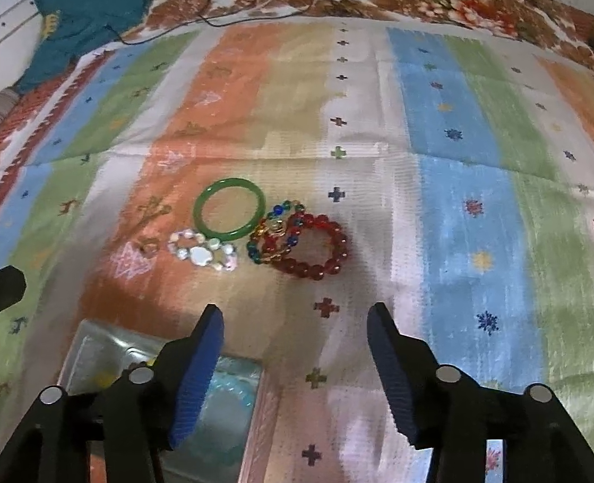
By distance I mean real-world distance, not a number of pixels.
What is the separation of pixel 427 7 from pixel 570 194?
56.4cm

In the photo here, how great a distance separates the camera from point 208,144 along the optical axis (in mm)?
368

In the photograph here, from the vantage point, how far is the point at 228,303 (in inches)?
10.43

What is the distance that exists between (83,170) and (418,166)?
41.8 centimetres

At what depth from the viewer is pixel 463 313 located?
240mm

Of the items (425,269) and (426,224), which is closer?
(425,269)

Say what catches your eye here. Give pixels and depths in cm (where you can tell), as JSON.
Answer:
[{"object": "metal tin", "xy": [89, 355], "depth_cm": 19.5}, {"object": "multicoloured bracelet", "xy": [273, 235]}, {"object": "green bangle", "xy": [229, 209]}, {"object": "red bead bracelet", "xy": [320, 248]}, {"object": "small ring", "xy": [149, 250]}, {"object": "pale blue bead bracelet", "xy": [230, 392]}]

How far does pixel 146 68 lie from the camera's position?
506 mm

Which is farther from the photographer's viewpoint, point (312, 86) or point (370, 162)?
point (312, 86)

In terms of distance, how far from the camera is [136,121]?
1.359 feet

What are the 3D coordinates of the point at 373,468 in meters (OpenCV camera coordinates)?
(0.050, 0.152, 0.176)

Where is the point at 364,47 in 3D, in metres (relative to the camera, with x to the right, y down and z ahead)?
(0.114, -0.328, 0.474)

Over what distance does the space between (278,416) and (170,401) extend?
16.3 centimetres

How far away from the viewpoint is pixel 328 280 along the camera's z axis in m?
0.266

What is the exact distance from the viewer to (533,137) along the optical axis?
0.343 metres

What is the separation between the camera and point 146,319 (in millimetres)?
261

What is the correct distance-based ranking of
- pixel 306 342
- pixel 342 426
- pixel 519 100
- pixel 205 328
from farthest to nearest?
pixel 519 100
pixel 306 342
pixel 342 426
pixel 205 328

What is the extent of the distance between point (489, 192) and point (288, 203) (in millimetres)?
210
